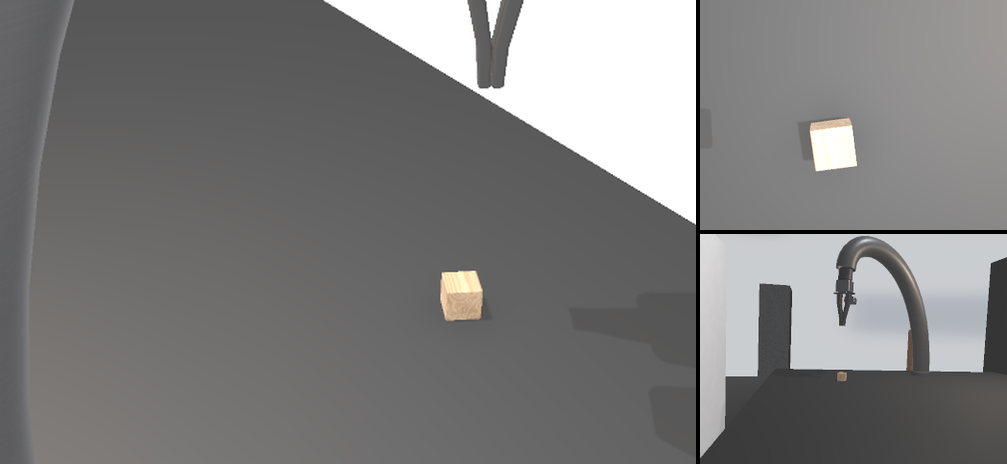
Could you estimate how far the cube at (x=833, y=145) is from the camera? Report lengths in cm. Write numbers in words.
twenty-eight centimetres

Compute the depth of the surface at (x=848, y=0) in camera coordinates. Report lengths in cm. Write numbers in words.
twenty-nine centimetres

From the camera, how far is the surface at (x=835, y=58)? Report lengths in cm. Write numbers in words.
thirty centimetres

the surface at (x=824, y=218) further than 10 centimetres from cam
yes

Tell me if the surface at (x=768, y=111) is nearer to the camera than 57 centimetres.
yes

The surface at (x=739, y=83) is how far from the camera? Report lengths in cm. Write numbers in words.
thirty centimetres

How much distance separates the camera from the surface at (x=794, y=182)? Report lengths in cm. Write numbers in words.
thirty-one centimetres

